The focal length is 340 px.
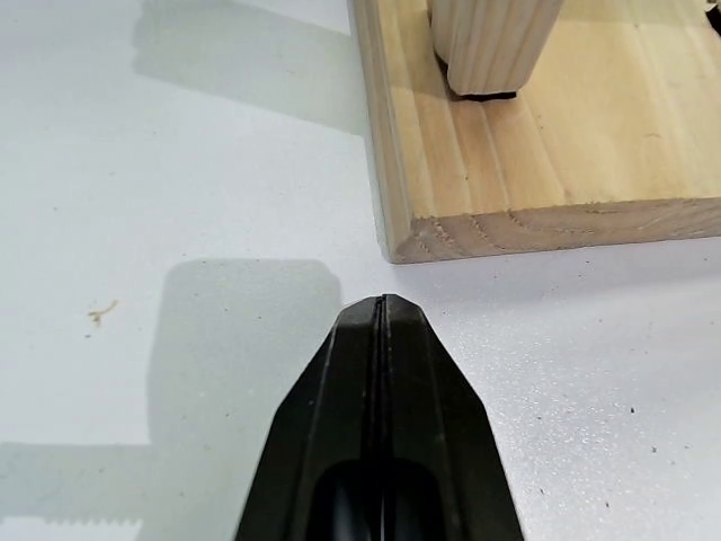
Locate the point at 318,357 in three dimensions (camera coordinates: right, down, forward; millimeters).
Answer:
(-11, 15, 71)

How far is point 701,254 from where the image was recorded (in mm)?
127

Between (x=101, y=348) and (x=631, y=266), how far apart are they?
0.176m

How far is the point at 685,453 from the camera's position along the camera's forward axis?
10.4 cm

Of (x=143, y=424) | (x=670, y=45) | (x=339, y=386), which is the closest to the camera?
(x=339, y=386)

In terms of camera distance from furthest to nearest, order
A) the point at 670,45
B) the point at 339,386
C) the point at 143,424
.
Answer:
the point at 670,45 > the point at 143,424 > the point at 339,386

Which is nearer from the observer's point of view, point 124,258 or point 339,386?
point 339,386

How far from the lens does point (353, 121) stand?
0.434 ft

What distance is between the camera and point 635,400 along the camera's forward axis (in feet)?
0.354

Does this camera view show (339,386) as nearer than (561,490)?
Yes

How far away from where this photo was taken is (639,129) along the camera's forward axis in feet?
0.361

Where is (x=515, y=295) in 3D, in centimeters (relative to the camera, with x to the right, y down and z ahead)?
(4.8, 0.3, 11.5)

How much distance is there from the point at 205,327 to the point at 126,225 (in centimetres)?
4.4

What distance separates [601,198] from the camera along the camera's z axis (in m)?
0.100

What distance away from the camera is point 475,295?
0.375 ft

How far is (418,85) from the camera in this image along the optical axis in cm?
10.6

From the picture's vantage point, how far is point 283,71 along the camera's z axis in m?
0.137

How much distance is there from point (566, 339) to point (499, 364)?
0.081 feet

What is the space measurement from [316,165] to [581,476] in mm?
131

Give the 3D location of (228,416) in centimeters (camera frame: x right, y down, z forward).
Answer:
(-4.1, 3.7, 9.8)

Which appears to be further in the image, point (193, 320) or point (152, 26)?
point (152, 26)

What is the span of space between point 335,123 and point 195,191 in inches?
2.24

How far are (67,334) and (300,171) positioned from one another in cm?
8.8
